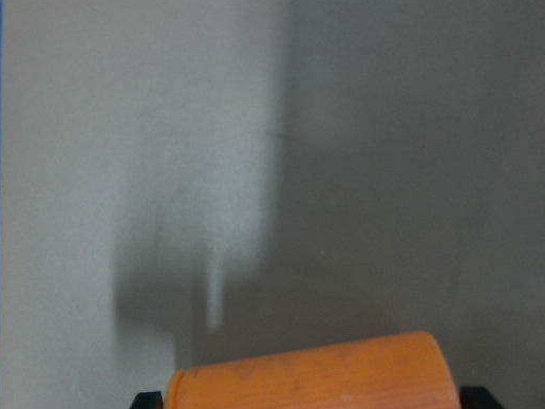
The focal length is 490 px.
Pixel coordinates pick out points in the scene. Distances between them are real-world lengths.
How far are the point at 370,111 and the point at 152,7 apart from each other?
0.076 meters

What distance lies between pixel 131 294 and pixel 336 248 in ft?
0.237

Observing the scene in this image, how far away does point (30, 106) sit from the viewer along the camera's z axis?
0.161 meters

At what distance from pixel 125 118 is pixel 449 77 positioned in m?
0.105

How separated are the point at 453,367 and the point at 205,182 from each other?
0.351ft

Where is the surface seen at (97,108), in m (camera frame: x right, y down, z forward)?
(-0.057, -0.031, 0.161)

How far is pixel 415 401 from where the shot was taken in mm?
130

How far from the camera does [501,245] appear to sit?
0.164 meters

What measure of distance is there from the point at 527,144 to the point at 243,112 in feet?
0.303

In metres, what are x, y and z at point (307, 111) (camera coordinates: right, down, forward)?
(0.011, -0.030, 0.160)

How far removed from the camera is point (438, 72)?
15.8cm

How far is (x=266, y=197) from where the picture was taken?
16.3 cm

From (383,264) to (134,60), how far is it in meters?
0.106

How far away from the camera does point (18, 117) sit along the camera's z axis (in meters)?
0.162

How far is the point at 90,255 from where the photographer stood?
0.167 m

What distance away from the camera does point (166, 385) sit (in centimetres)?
17.1

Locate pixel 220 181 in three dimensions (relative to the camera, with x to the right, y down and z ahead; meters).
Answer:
(-0.017, -0.008, 0.163)

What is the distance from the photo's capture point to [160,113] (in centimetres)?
16.1
